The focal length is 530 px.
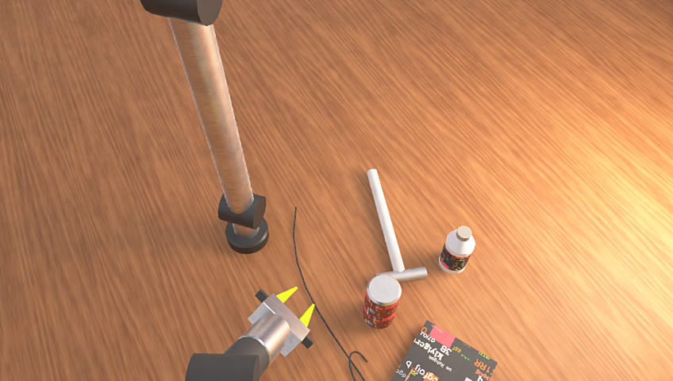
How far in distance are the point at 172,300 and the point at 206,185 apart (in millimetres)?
305

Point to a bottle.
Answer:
(456, 250)

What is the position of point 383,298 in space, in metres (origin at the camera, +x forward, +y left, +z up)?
(0.997, -0.089, -0.202)

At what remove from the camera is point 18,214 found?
1.228m

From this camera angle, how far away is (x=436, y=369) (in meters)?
1.024

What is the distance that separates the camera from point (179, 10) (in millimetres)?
646

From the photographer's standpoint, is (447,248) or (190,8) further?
(447,248)

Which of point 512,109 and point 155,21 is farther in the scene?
point 155,21

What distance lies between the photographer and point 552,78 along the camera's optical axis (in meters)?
1.564

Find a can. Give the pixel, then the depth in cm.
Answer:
(381,301), 99.3 cm

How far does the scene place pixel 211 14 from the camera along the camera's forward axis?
0.675m

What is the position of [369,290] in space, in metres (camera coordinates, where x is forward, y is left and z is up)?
(1.006, -0.063, -0.189)

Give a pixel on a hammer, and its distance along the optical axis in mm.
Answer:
(390, 236), 1191 mm

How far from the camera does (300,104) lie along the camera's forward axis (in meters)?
1.469

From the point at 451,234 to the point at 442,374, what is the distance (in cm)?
28.0

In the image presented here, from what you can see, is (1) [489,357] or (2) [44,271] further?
(2) [44,271]

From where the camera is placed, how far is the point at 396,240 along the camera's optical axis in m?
1.192

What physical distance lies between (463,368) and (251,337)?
0.509 metres

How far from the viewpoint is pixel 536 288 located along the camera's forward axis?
1.153 metres

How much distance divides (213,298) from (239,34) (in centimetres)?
88.5
